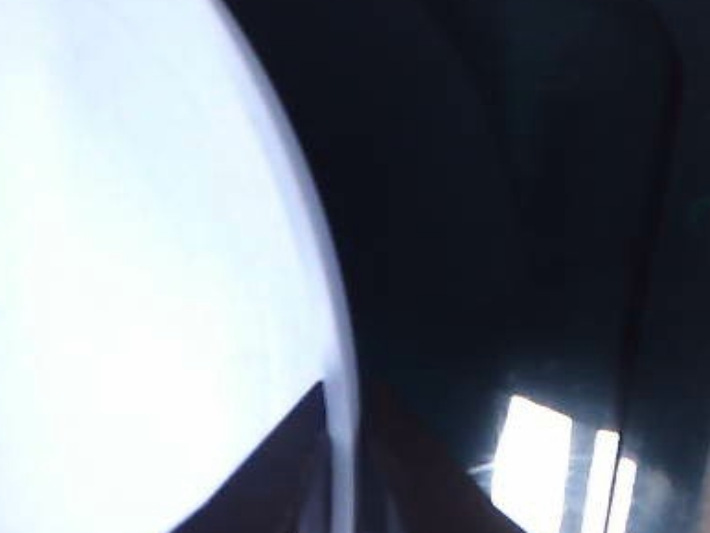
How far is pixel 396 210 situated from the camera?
132 mm

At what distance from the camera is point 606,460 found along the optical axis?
0.127 meters

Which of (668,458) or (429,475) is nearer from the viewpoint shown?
(429,475)

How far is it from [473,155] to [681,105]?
0.030 meters

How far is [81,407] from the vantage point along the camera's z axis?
6.68 inches

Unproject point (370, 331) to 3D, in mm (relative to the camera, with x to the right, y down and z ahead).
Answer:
(3, 11, 140)

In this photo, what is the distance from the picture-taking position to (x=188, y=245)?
5.56 inches

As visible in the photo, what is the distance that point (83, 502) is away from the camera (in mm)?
178

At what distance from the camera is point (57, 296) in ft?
0.538

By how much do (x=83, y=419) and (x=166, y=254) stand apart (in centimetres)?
4.7

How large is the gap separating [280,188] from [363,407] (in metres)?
0.033

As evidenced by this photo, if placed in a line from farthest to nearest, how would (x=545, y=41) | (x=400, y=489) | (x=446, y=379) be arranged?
1. (x=446, y=379)
2. (x=545, y=41)
3. (x=400, y=489)

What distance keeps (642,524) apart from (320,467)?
5.5 centimetres

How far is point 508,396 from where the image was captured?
132 millimetres

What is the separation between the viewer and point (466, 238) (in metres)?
0.128

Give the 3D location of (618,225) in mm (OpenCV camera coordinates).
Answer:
(37, -6, 117)

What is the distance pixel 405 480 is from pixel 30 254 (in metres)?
0.103

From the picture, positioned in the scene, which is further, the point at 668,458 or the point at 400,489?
the point at 668,458

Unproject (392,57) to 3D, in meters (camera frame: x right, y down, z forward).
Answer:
(0.006, -0.032, 0.125)

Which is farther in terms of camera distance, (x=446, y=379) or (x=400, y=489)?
(x=446, y=379)

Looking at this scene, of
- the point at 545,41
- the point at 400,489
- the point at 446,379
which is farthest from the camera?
the point at 446,379

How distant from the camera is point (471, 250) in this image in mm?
128

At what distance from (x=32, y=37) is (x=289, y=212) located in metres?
0.073
